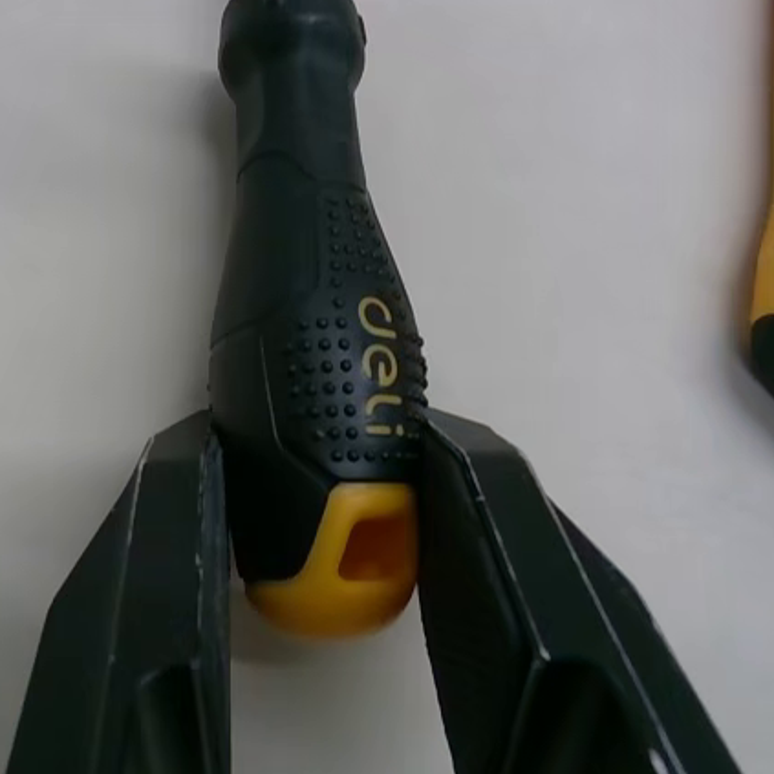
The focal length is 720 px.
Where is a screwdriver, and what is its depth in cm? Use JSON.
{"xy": [317, 366], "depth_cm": 8.3}
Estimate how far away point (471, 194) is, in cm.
12.1
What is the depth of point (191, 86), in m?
0.117
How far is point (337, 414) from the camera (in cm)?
8.2
